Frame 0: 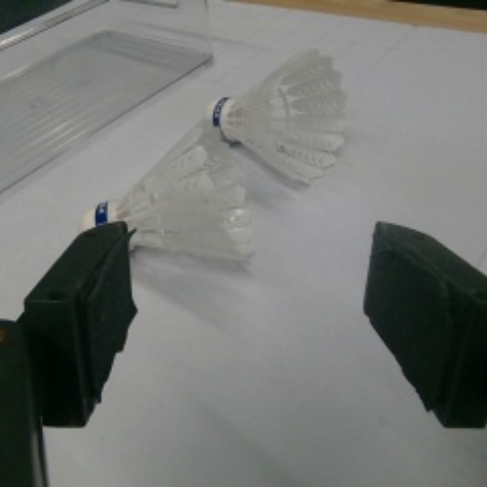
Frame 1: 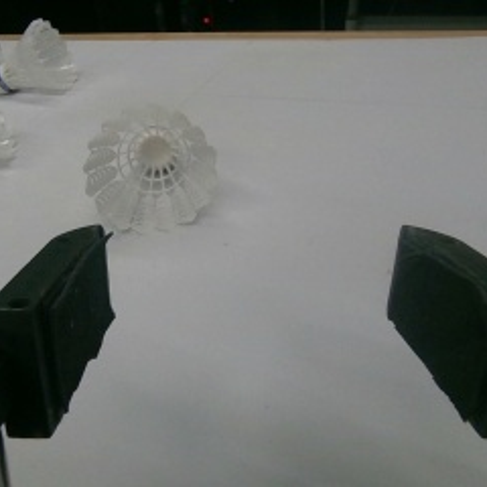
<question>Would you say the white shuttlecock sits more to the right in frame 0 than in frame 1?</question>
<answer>Yes.</answer>
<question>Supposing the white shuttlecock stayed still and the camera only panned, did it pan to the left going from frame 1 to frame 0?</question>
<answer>Yes.</answer>
